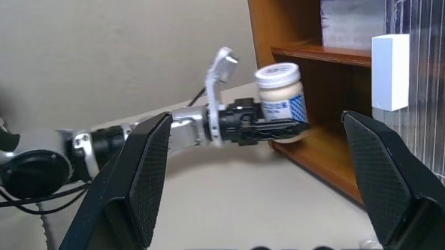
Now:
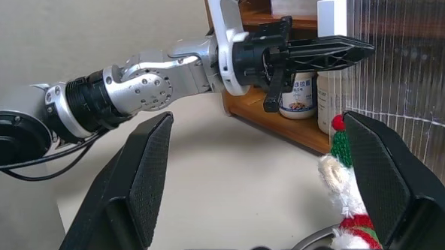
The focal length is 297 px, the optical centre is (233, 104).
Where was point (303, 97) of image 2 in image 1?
hidden
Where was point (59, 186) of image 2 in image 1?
hidden
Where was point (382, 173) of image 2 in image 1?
on the gripper
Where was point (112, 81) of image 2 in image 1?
moved
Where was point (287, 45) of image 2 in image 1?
moved
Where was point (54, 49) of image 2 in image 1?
[117, 69]
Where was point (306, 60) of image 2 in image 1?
moved
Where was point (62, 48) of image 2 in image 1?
[125, 68]
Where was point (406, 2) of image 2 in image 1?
out of view
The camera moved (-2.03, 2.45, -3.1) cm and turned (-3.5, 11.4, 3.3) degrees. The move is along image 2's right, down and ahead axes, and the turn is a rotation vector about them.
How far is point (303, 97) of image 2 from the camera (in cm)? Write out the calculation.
Same point in image 1: hidden, so can't triangulate
Depth ≈ 41.4 cm
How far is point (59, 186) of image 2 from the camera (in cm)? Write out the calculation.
Same point in image 1: hidden, so can't triangulate
Depth ≈ 39.4 cm
